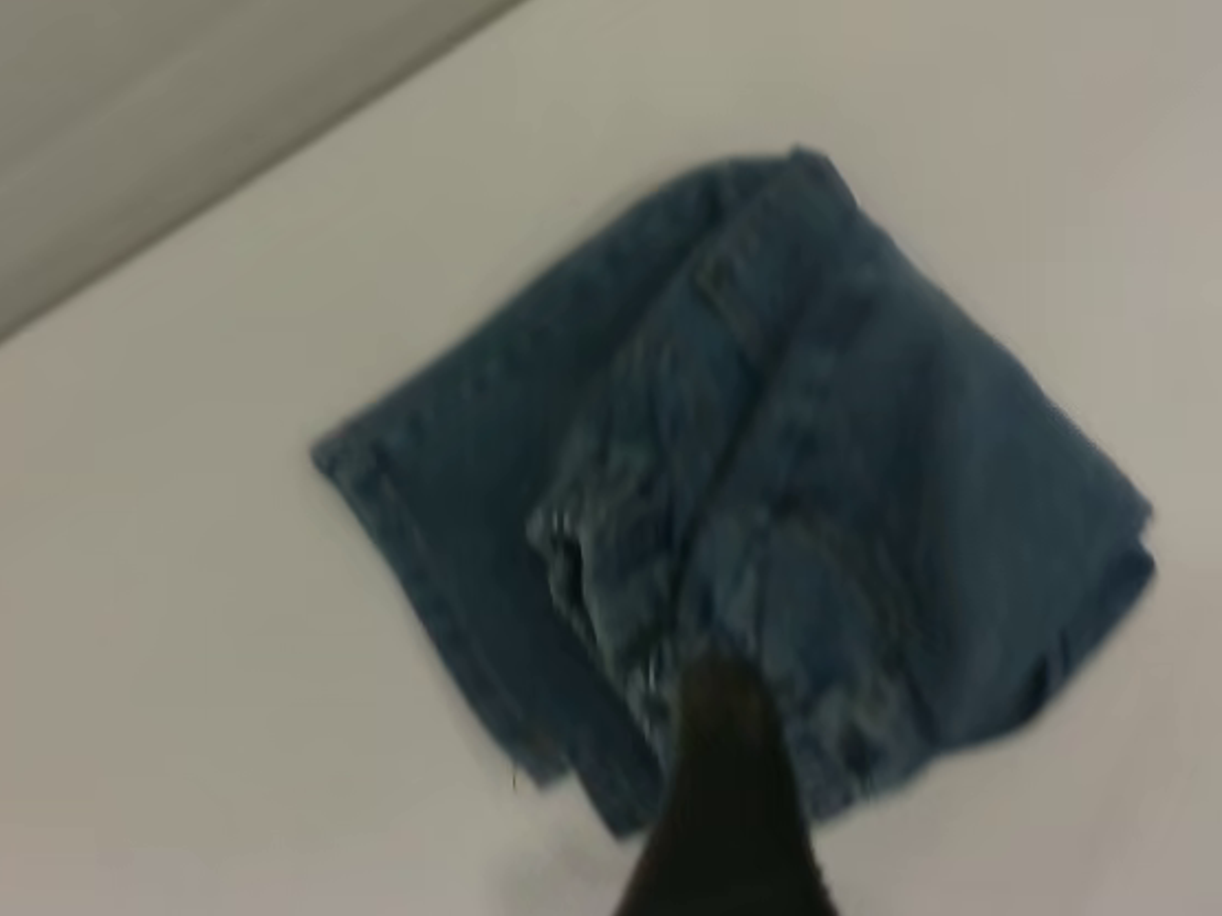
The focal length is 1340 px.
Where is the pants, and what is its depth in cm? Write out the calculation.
Location: (758, 481)
Endpoints: (482, 726), (994, 340)
Size in pixels = √((994 − 482)² + (726 − 340)²) = 641 px
Real size ≈ 27.0 cm
Distance = focal length × real size / size in pixels = 1340 × 27.0 / 641 = 56.4 cm
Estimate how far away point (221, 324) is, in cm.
64.6
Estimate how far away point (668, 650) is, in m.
0.510
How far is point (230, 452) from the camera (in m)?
0.625
